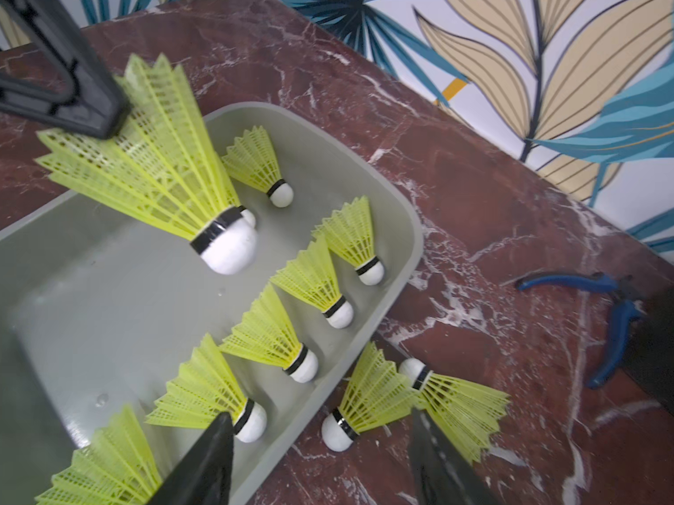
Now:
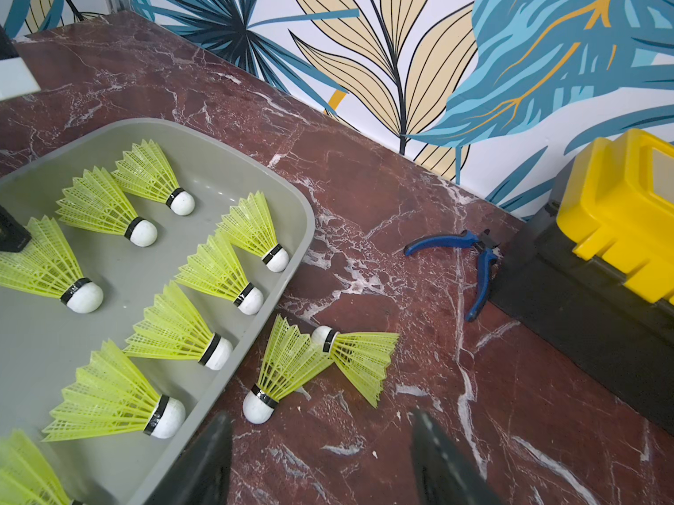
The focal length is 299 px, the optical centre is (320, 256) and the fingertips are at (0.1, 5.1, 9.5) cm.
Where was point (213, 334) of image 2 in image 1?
[301, 345]
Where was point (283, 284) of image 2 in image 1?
[383, 309]
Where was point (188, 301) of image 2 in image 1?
[281, 307]
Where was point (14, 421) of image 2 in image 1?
[122, 387]
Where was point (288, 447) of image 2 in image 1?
[362, 483]
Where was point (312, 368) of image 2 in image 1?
[396, 403]
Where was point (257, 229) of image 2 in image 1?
[357, 237]
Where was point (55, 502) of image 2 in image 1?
[149, 479]
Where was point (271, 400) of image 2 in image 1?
[352, 431]
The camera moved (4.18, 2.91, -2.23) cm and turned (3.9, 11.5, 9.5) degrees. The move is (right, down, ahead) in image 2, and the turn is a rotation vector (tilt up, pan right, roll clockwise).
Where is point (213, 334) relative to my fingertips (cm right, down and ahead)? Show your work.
Same point in image 1: (301, 345)
Lens distortion: small
With the camera's turn undone = (301, 345) rotated by (-3.9, -11.5, -9.5) degrees = (256, 378)
Parallax in y = 378 − 334 = 44 px
Pixels from centre = 378 − 256 = 122 px
Depth = (focal length × move down − pixels from centre × move ahead) / parallax = (299 × 2.91 − 122 × (-2.23)) / 44 = (870.09 − (-272.06)) / 44 = 1142.15 / 44 = 26.0 cm
Right of the camera ≈ -9.3 cm
Down from the camera ≈ 6.3 cm
From the fingertips = (right, down, depth) − fingertips = (-9.3, 6.3, 26.0) − (0.1, 5.1, 9.5) = (-9.4, 1.2, 16.5) cm
Is that point where the fingertips would close? no
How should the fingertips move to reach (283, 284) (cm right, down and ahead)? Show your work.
Same point in image 1: (383, 309)
Lens distortion: small
With the camera's turn undone = (383, 309) rotated by (-3.9, -11.5, -9.5) degrees = (332, 323)
Parallax in x = 332 − 283 = 49 px
Pixels from centre = 332 − 320 = 12 px
Depth = (focal length × move right − pixels from centre × move ahead) / parallax = (299 × 4.18 − 12 × (-2.23)) / 49 = (1249.82 − (-26.76)) / 49 = 1276.58 / 49 = 26.1 cm
Right of the camera ≈ -3.3 cm
Down from the camera ≈ 2.2 cm
From the fingertips = (right, down, depth) − fingertips = (-3.3, 2.2, 26.1) − (0.1, 5.1, 9.5) = (-3.4, -2.9, 16.6) cm
Is that point where the fingertips would close? no
